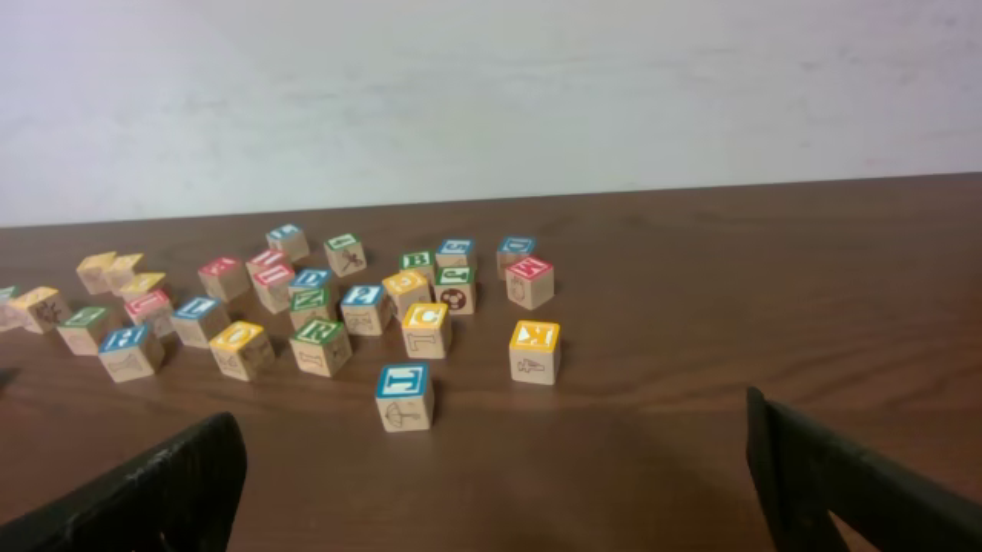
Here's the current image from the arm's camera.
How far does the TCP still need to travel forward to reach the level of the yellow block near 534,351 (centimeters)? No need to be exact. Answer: 21cm.
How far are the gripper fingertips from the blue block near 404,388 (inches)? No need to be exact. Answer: 9in.
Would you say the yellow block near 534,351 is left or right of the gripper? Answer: Right.
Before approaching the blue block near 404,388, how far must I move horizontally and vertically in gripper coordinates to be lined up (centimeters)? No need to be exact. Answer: Left by 5cm / down by 12cm.
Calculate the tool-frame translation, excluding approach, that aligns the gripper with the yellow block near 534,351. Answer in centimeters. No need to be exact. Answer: Right by 3cm / down by 11cm.
